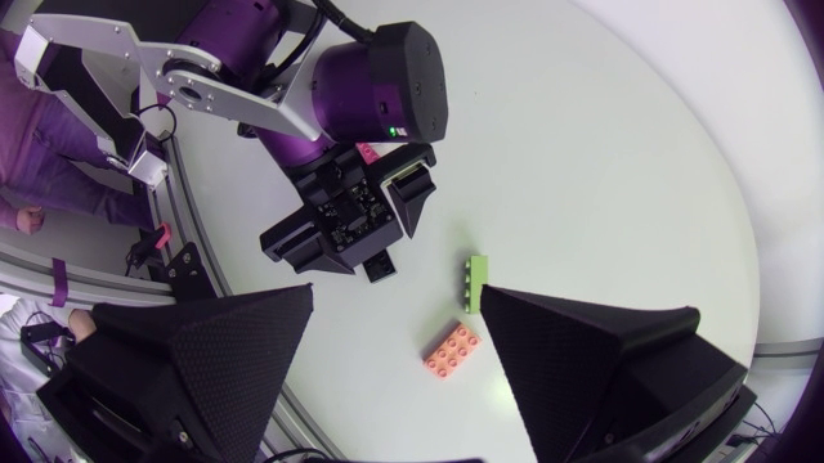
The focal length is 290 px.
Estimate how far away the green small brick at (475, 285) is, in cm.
30.5
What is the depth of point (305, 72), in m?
0.14
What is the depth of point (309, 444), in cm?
25.1
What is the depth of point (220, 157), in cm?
41.6
